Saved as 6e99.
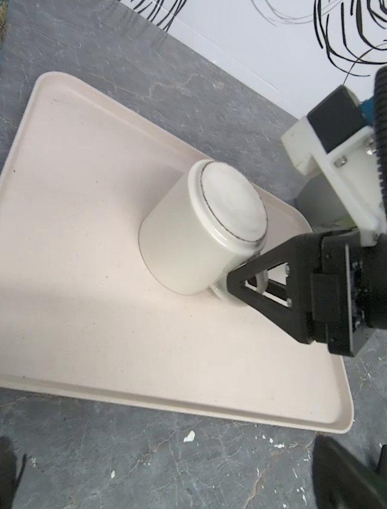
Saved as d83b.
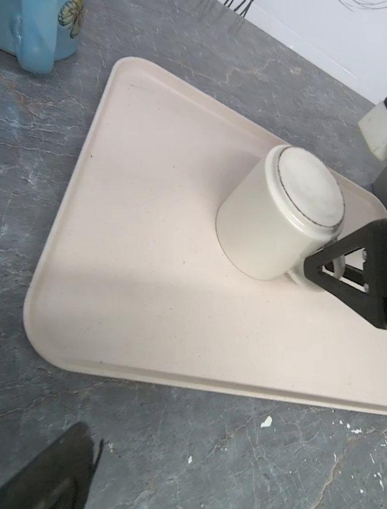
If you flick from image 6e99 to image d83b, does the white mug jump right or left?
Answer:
right
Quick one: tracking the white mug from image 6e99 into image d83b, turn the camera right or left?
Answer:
right
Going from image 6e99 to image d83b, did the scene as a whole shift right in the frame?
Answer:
yes
